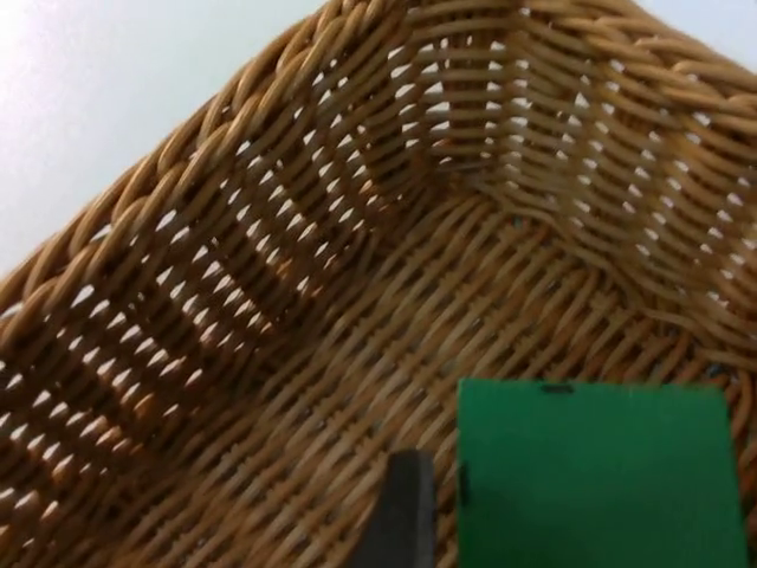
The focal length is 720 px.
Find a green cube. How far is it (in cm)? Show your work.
Pixel: (590, 472)
Edge pixels: (460, 473), (737, 473)
Span in the image = 737 - 460 = 277 px
Physical span: about 4.8 cm
Distance = focal length * physical span / span in the image = 720 * 4.8 / 277 = 12.5 cm
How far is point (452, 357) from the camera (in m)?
0.20
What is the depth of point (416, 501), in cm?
9.6
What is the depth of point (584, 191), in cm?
19.4
